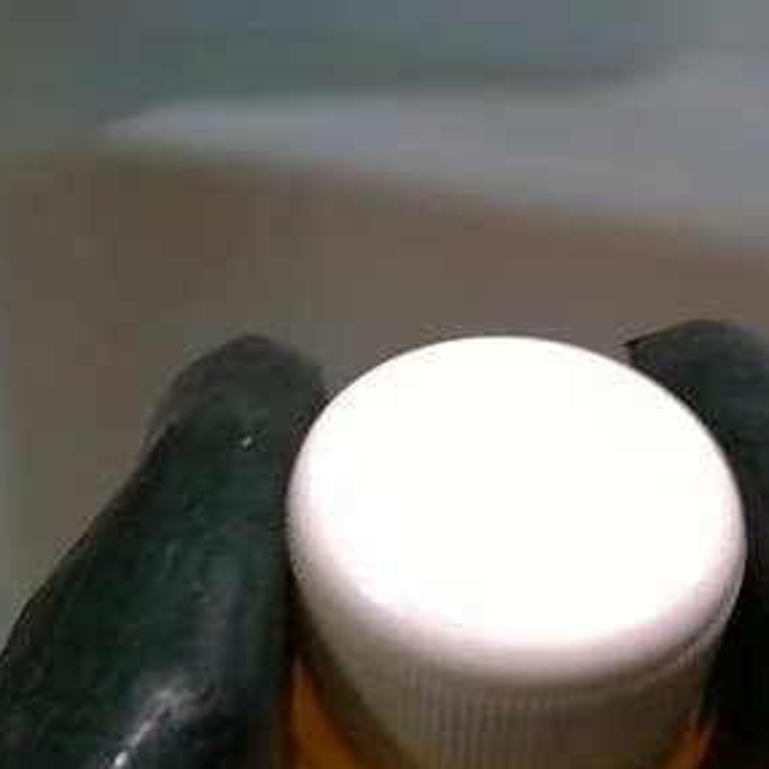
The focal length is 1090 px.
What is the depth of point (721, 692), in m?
0.068
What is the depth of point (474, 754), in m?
0.062
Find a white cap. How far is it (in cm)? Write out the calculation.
Pixel: (520, 522)
Endpoints: (294, 571), (740, 571)
Span in pixels = 740 - 294 = 446 px
Actual span: about 2.6 cm
Depth = focal length * actual span / span in pixels = 1090 * 2.6 / 446 = 6.4 cm
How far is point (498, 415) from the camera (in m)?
0.070
